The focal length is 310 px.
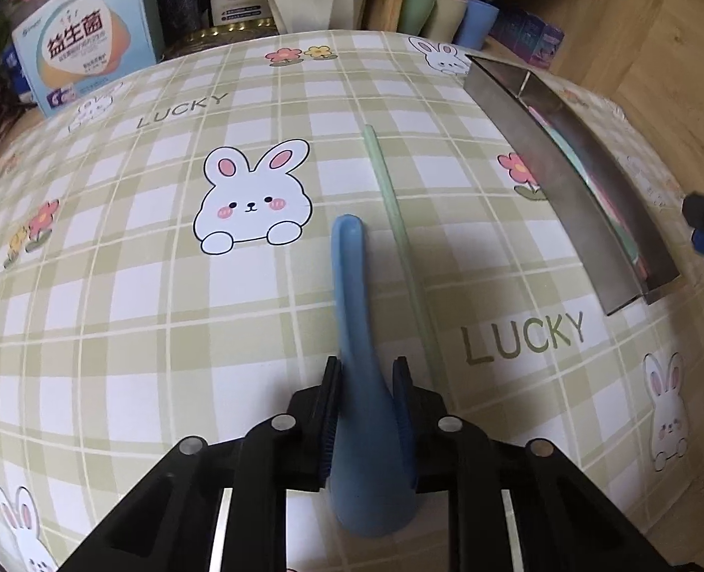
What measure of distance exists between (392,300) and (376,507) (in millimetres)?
97

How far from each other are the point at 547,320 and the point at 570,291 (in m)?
0.034

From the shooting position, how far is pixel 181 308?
139 mm

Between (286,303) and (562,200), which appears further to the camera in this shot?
(562,200)

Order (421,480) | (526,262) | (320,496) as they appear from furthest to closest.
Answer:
(526,262), (320,496), (421,480)

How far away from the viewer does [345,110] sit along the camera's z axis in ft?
0.730

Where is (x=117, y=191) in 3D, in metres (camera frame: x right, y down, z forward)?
(-0.176, -0.070, 0.172)

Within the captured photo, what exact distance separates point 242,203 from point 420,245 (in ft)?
0.349

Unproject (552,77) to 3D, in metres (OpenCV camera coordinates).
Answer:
(0.362, -0.384, 0.374)

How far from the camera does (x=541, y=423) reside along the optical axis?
0.411ft

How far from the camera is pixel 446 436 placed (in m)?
0.069

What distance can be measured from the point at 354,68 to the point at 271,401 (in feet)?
1.029

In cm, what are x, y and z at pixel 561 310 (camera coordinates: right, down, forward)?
(12.7, 1.5, 15.6)

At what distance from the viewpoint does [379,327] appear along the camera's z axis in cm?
14.4

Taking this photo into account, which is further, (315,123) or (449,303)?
(315,123)

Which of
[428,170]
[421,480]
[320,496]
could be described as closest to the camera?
[421,480]

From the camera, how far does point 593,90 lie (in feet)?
1.279

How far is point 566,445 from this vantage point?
0.119m

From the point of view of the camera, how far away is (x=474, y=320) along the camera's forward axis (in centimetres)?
14.9

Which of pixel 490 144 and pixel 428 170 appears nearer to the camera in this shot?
pixel 428 170

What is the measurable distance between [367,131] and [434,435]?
0.681 ft

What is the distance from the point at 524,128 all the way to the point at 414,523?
0.911 feet

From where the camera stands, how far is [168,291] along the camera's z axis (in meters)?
0.142
